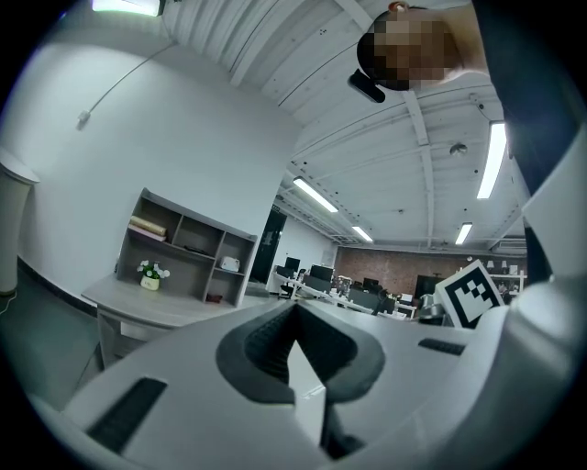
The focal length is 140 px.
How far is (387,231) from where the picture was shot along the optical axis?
410.9 centimetres

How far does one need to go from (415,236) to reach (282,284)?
15.638 feet

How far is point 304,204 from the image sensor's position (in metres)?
3.830

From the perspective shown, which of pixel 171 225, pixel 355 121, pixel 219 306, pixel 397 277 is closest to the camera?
pixel 171 225

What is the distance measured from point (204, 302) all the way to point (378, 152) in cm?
258.8

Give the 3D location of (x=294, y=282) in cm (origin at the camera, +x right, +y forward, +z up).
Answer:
(4.7, 343.8, -120.8)

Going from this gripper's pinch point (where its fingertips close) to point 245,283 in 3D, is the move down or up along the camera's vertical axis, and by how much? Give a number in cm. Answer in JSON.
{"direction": "down", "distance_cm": 37.1}

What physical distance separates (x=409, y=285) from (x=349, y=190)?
4148 millimetres

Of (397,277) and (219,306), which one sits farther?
(397,277)

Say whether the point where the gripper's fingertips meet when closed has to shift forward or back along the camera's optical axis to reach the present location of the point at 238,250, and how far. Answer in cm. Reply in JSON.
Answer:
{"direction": "forward", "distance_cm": 100.9}

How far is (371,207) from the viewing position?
3058 millimetres

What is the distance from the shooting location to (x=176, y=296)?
2.481 feet

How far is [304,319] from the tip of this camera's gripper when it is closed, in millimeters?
19

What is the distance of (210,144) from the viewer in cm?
91.5

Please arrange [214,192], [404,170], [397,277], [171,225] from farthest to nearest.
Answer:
[397,277] > [404,170] > [214,192] > [171,225]

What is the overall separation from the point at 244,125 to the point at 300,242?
429.4cm

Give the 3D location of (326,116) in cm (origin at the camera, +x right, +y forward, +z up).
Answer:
(39.5, 132.8, 142.7)

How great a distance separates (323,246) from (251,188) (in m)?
4.875

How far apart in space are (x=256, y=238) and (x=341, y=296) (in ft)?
7.619

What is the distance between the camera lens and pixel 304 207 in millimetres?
3950

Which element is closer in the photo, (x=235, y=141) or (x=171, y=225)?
(x=171, y=225)

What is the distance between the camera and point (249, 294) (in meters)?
3.797

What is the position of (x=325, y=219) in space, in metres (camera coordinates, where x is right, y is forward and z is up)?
(1.032, 4.354, 0.496)

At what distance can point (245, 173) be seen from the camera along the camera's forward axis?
3.724 feet

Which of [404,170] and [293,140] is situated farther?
[404,170]

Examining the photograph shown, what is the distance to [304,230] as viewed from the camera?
16.892 feet

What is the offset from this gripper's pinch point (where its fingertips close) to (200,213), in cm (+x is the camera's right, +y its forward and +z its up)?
(-70.1, 80.7, 21.7)
